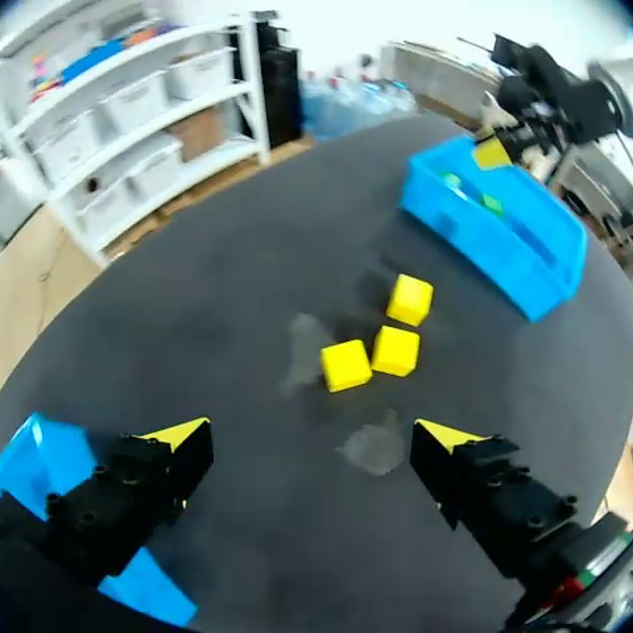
[request] What's the depth of the yellow cubes in this frame (cm)? A rough figure will do.
[reply] ~21 centimeters
[request] What width must the gripper clear to close on the yellow cubes (cm)? A rough figure will do.
[reply] ~3 centimeters
